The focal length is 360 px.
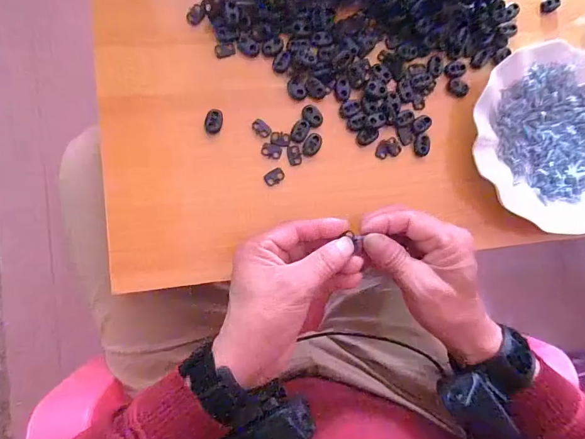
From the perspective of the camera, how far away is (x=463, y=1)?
1.138ft

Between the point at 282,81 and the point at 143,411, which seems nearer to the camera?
the point at 143,411

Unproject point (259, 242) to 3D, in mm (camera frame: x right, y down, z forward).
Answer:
(-25, 17, 276)

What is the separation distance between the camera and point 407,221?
28.6cm

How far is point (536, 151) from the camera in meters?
0.358

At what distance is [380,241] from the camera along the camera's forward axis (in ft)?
0.939

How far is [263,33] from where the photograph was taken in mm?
337

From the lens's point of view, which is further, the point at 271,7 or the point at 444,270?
the point at 271,7

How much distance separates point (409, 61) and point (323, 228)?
0.202 meters

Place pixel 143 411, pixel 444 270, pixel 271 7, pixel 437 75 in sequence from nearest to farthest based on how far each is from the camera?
pixel 143 411 → pixel 444 270 → pixel 271 7 → pixel 437 75

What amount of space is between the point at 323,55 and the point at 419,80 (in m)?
0.099

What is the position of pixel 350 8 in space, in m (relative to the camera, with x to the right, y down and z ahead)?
(0.055, -0.198, 0.341)

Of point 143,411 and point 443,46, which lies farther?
point 443,46

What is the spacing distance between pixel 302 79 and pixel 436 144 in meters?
0.142

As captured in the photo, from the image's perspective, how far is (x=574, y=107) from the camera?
0.366 meters

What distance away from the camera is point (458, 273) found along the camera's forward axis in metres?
0.270

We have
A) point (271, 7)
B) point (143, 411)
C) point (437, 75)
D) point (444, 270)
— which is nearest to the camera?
point (143, 411)

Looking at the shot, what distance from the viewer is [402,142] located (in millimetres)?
352

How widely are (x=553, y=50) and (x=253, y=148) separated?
30.8 centimetres

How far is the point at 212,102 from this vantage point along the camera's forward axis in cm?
33.7

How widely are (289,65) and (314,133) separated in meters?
0.069

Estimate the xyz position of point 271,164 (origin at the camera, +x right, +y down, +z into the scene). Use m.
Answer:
(-0.019, -0.051, 0.336)

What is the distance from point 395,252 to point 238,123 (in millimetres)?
182
